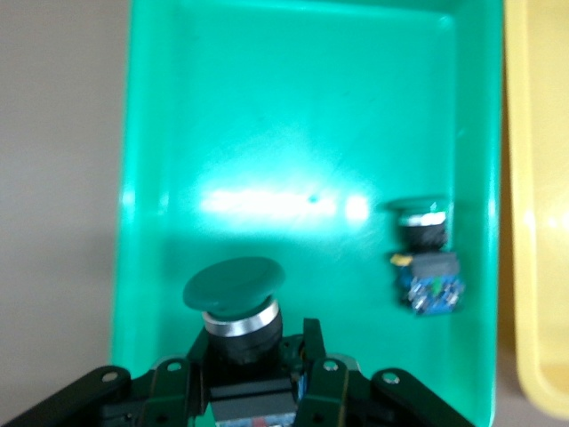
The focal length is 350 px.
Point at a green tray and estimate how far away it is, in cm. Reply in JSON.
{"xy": [283, 119], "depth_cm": 25.1}
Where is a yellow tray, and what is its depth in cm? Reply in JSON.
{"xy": [536, 22], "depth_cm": 26.7}
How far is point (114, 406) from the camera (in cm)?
10.2
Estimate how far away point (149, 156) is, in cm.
22.9
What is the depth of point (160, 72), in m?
0.236
